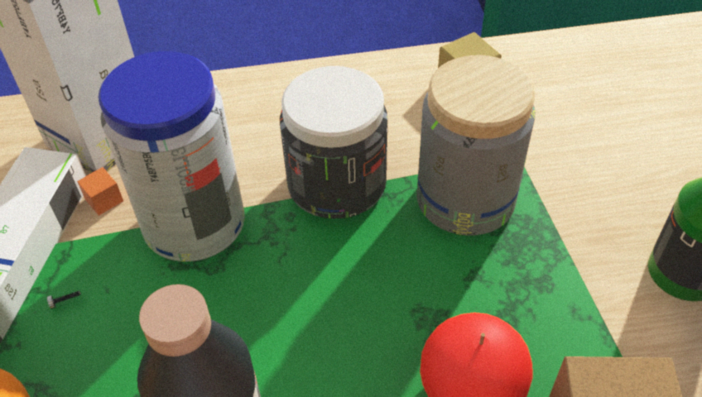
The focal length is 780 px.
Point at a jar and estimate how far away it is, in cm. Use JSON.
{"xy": [474, 143], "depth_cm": 52.1}
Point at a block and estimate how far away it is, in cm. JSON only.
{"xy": [100, 191], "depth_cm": 61.1}
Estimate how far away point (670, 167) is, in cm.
64.5
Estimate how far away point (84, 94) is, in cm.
59.4
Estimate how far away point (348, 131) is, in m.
0.542
